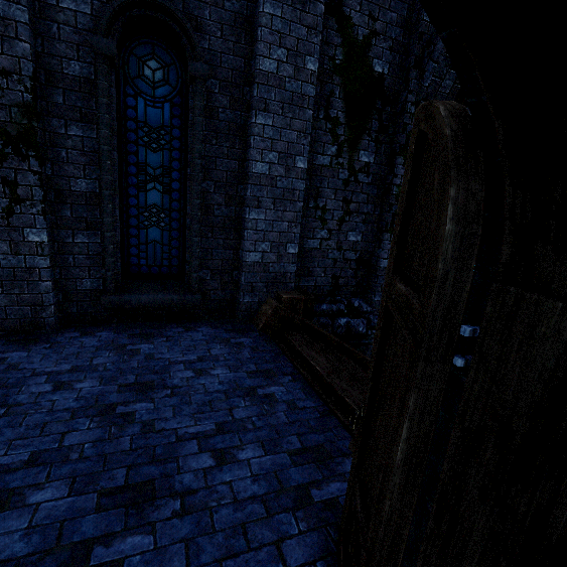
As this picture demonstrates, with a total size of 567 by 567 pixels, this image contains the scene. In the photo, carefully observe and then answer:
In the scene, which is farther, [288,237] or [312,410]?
[288,237]

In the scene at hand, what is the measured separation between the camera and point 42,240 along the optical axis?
4.57 metres

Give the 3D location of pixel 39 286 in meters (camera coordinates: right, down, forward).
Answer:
(-3.49, 0.04, 4.68)

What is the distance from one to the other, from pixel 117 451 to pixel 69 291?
3.30 meters

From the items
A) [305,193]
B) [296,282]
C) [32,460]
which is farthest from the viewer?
[296,282]

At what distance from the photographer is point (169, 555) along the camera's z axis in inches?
77.8

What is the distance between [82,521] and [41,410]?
149 cm

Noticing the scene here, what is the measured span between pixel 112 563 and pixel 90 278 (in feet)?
13.8

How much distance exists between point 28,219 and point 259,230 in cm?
326

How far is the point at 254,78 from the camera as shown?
5082mm

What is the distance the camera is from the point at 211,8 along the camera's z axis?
485 centimetres

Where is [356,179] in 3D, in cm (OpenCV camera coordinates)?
(144, -204, 638)

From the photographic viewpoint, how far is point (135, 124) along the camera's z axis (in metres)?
5.24

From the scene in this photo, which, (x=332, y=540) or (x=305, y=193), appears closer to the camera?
(x=332, y=540)

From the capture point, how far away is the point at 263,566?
1.96 meters

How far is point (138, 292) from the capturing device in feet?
17.4

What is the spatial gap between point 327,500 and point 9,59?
5904 mm

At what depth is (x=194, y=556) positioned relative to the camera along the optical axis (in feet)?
6.50

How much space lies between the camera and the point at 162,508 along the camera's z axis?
89.8 inches

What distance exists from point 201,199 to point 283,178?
4.68 ft

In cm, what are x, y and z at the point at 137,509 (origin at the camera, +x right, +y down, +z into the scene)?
(-103, 160, 226)

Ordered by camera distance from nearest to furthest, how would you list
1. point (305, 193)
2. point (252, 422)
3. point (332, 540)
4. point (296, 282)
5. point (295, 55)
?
point (332, 540)
point (252, 422)
point (295, 55)
point (305, 193)
point (296, 282)

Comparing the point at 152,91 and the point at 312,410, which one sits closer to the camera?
the point at 312,410
